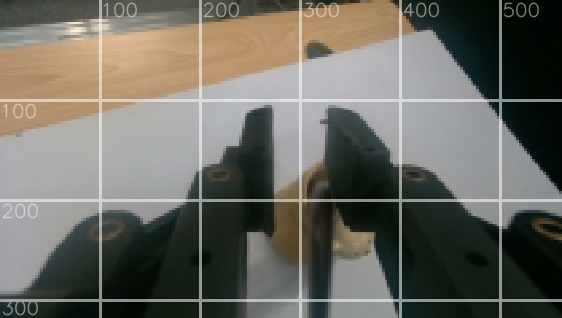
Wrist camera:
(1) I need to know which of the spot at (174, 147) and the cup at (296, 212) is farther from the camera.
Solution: Looking at the spot at (174, 147) and the cup at (296, 212), the one further back is the spot at (174, 147).
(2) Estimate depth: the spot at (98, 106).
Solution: From where the picture was taken, the spot at (98, 106) is about 26.8 cm away.
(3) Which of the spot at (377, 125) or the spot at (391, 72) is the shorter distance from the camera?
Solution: Out of the spot at (377, 125) and the spot at (391, 72), closest to the camera is the spot at (377, 125).
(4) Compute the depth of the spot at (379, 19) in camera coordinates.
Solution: Looking through the camera, the spot at (379, 19) is about 50.5 cm away.
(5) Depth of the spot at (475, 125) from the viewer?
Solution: The spot at (475, 125) sits 44.2 cm from the camera.
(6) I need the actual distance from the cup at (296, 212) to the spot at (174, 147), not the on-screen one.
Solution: Straight-line distance, the cup at (296, 212) to the spot at (174, 147): 12.9 cm.
